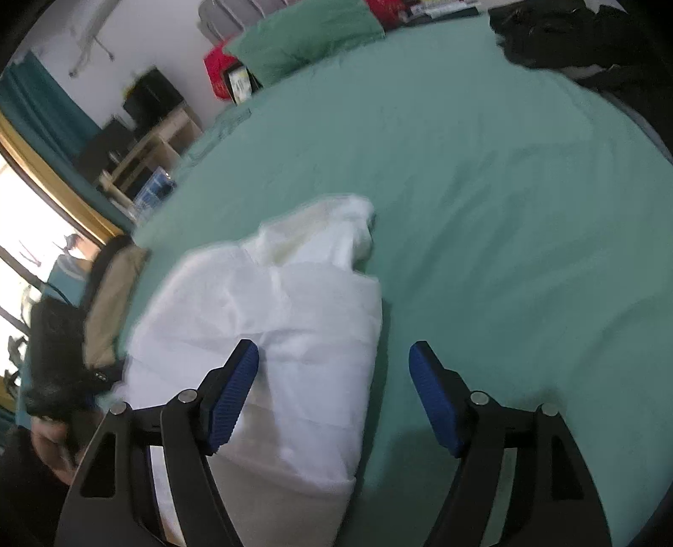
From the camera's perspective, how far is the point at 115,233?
121.4 centimetres

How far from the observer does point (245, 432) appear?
10.1 centimetres

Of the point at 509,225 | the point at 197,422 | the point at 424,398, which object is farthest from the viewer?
the point at 509,225

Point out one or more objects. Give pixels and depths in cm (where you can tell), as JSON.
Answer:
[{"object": "green pillow", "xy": [302, 36]}, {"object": "bed", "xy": [505, 209], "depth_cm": 14.0}, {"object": "tan cloth", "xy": [108, 303], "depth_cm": 34.8}, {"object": "wooden shelf", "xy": [141, 146], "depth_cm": 119.8}]

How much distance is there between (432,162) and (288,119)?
0.36m

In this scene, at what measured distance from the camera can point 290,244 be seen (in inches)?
7.18

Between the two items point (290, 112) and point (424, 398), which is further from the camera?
point (290, 112)

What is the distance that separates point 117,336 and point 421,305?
1.638 ft

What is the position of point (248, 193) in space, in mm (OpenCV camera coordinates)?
(-114, -104, 319)

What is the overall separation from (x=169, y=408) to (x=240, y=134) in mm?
678

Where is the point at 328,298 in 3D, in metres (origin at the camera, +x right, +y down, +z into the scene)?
(-0.004, 0.013, 0.131)

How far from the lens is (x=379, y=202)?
195 mm

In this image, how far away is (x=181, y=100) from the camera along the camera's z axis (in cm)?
135.3

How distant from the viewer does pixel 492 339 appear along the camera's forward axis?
0.360 feet

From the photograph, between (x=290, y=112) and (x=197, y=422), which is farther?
(x=290, y=112)

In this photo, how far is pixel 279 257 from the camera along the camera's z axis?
18.0cm

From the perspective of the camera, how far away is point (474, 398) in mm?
68

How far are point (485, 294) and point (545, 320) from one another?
37 millimetres
